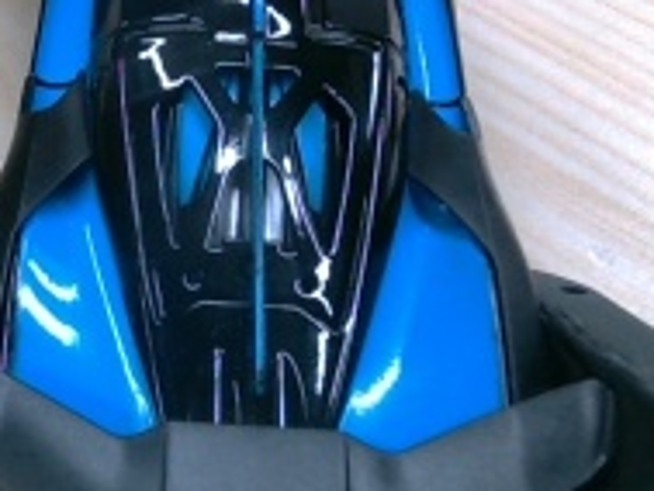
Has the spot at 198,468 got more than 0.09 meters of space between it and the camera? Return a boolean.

false

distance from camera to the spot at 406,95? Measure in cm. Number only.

9.0

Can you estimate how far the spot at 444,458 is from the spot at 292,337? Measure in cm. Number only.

1.7

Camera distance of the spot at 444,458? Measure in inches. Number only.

2.6

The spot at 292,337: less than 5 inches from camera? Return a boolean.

true

